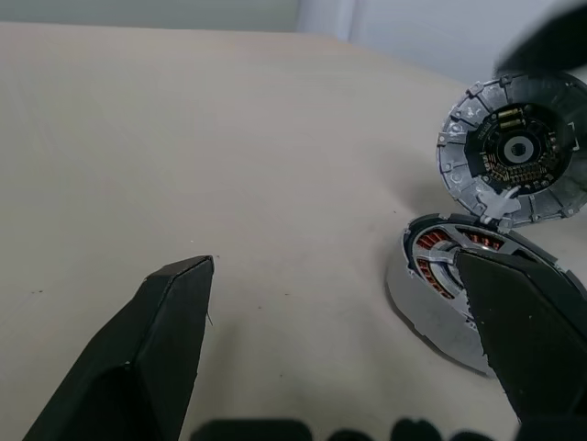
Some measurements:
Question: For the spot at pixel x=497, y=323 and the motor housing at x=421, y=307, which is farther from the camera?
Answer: The motor housing at x=421, y=307

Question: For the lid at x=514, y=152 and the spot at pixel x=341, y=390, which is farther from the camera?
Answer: The lid at x=514, y=152

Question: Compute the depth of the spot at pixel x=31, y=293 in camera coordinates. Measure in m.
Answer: Approx. 0.14 metres

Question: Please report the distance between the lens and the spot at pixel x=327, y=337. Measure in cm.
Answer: Approx. 15 centimetres

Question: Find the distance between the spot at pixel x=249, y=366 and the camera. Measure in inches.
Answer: Approx. 5 inches

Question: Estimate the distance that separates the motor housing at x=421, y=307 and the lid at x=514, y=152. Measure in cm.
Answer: Approx. 9 centimetres

